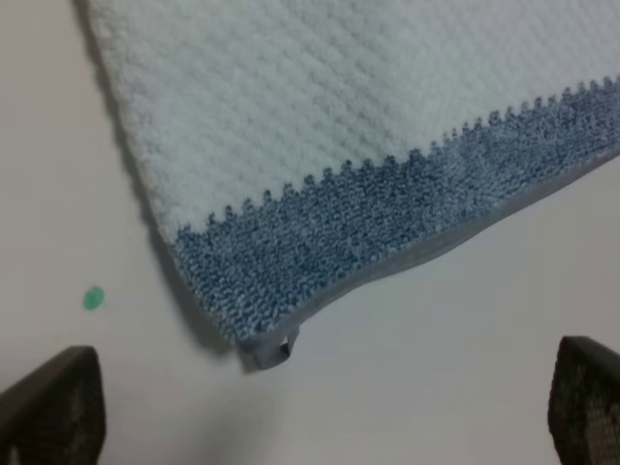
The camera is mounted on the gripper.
**Does the spot at pixel [348, 309] sit beyond the 42 cm mark from the camera?**
no

**Range to the spot at pixel [488, 119] in centimeters?**
Estimated at 23.9 cm.

**Looking at this photo, what's the depth of the hem at pixel [436, 247] in centimeters?**
It's 25.1 cm away.

**Which is farther from the spot the photo was taken from, the spot at pixel [229, 440] or the spot at pixel [49, 299]?**
The more distant is the spot at pixel [229, 440].

**Is the spot at pixel [214, 406] nearer than 12 cm to the camera or not?**
no

**Please report the distance between the lens and the spot at pixel [426, 208]. Report lengths in centimeters.**
23.0 cm.

**How far does the spot at pixel [106, 247] lie from the point of view of this shot in centimeters?**
Depth: 20.3 cm.

